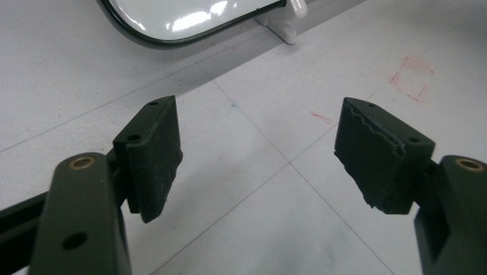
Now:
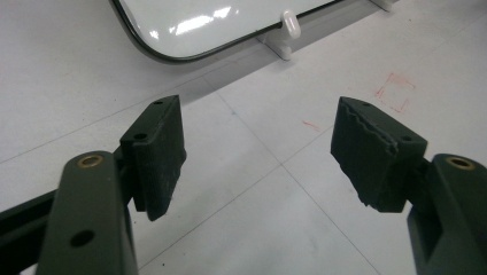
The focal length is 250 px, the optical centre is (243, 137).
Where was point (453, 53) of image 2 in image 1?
[471, 33]
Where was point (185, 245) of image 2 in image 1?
[181, 262]
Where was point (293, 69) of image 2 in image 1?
[299, 54]
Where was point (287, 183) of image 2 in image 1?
[297, 185]
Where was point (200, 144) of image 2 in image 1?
[196, 142]
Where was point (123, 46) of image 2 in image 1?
[105, 30]
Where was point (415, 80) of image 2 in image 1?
[432, 65]
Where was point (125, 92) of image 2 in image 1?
[109, 83]
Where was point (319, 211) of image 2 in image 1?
[335, 216]
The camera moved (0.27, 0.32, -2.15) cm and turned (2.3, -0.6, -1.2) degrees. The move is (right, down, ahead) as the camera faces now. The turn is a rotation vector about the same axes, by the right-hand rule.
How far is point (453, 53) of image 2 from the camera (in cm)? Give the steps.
Match in image 1: (471, 33)
Lens distortion: small
With the camera's turn undone = (471, 33) rotated by (-2.3, 0.6, 1.2) degrees = (474, 48)
Parallax in x = 474 - 453 = 21 px
Pixels from centre = 474 - 243 = 231 px
Depth = (focal length × move right - pixels from centre × move ahead) / parallax = (250 × 0.27 - 231 × (-2.15)) / 21 = (67.5 - (-496.65)) / 21 = 564.15 / 21 = 26.9 cm
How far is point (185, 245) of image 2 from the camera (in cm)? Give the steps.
Match in image 1: (181, 262)
Lens distortion: small
With the camera's turn undone = (181, 262) rotated by (-2.3, 0.6, 1.2) degrees = (180, 273)
Parallax in y = 273 - 245 = 28 px
Pixels from centre = 273 - 137 = 136 px
Depth = (focal length × move down - pixels from centre × move ahead) / parallax = (250 × 0.32 - 136 × (-2.15)) / 28 = (80 - (-292.4)) / 28 = 372.4 / 28 = 13.3 cm
